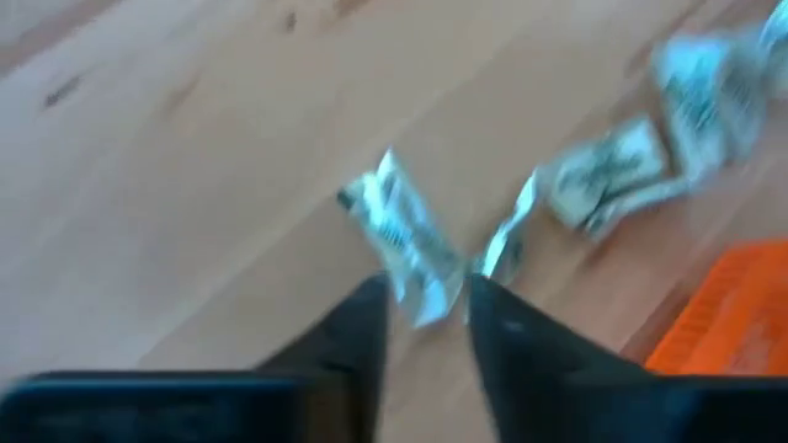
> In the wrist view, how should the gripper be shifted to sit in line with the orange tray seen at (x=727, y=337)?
right: 0.12 m, then down: 0.04 m
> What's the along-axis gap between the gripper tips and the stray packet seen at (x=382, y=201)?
0.04 m
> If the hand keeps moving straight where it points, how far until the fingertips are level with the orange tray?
0.03 m
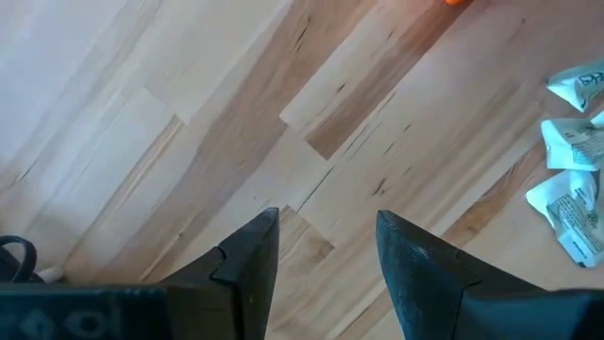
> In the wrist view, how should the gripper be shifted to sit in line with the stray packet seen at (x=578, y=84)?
right: 0.15 m, then up: 0.04 m
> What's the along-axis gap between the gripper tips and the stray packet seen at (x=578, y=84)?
0.09 m
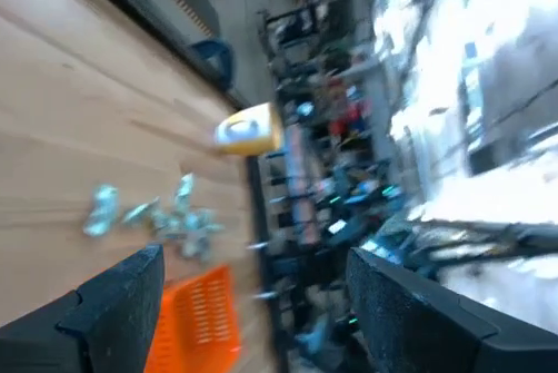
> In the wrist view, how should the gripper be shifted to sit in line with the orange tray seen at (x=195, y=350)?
left: 0.05 m, then down: 0.26 m
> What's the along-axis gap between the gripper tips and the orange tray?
0.26 m
